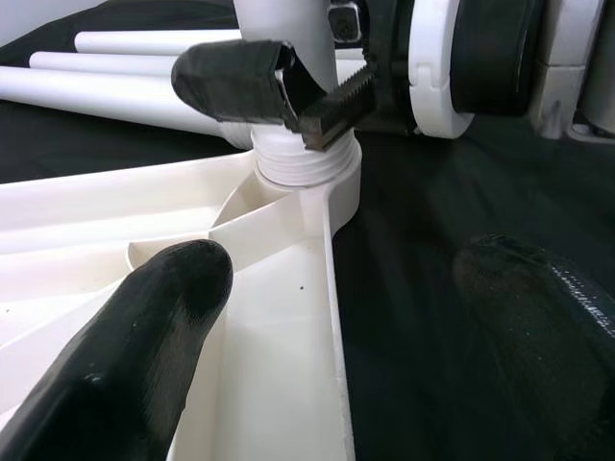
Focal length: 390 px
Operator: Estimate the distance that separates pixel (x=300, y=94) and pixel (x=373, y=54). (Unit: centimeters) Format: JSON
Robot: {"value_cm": 2.6}
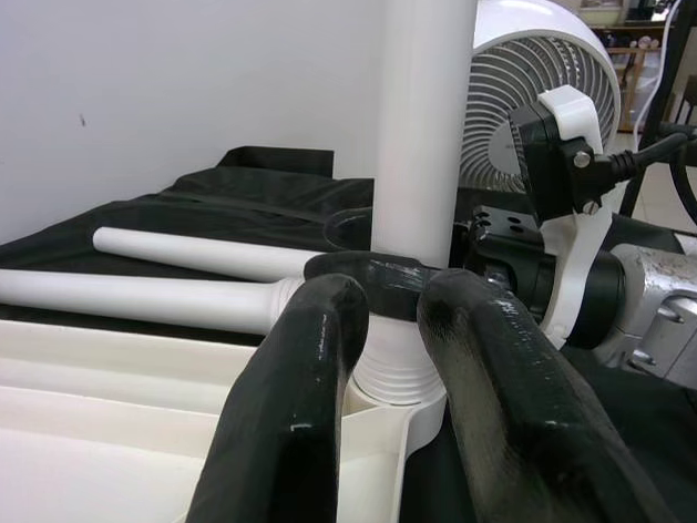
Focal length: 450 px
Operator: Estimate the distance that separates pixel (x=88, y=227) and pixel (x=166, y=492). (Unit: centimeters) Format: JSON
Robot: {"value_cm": 33.5}
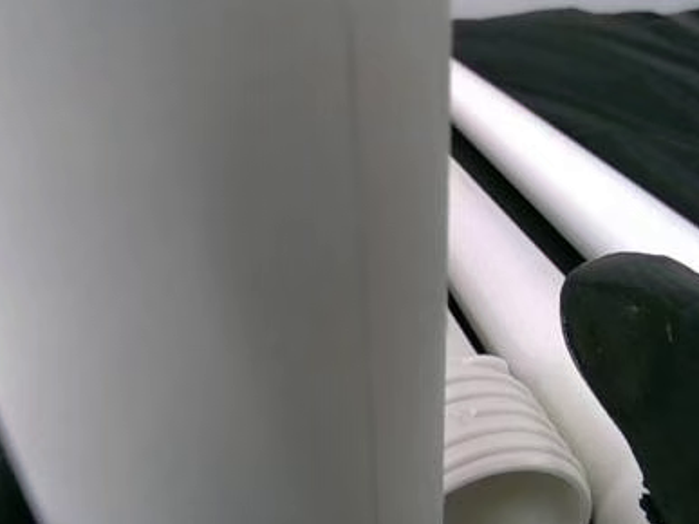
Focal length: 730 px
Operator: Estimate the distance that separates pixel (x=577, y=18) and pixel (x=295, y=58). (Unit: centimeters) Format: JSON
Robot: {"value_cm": 47.4}
